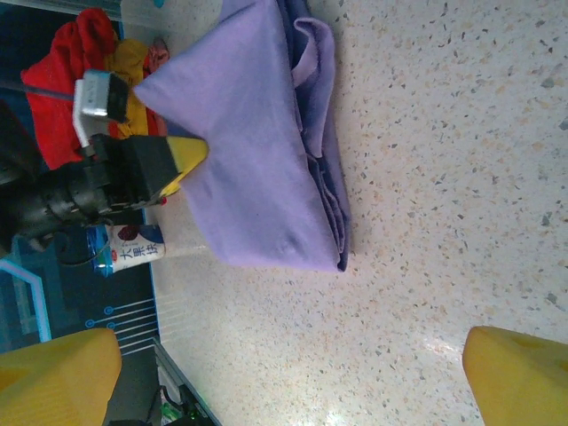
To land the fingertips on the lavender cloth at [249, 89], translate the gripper 2.9 centimeters to the left, 4.3 centimeters up and 20.8 centimeters forward.
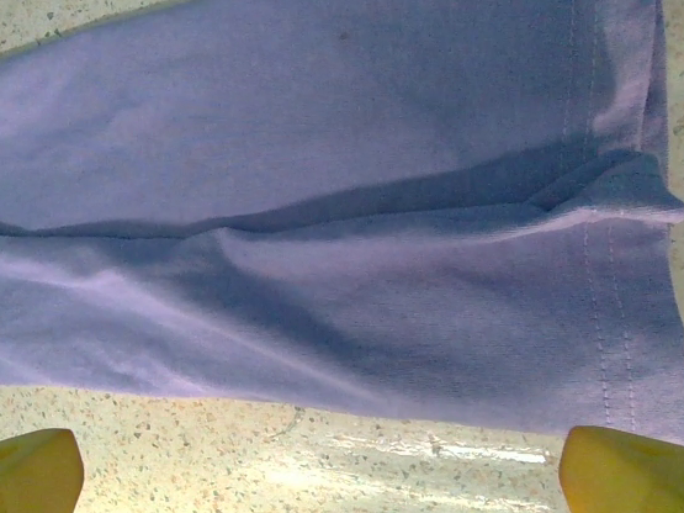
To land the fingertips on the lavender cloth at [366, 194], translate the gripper 1.9 centimeters to the right, 1.7 centimeters up and 11.2 centimeters forward.
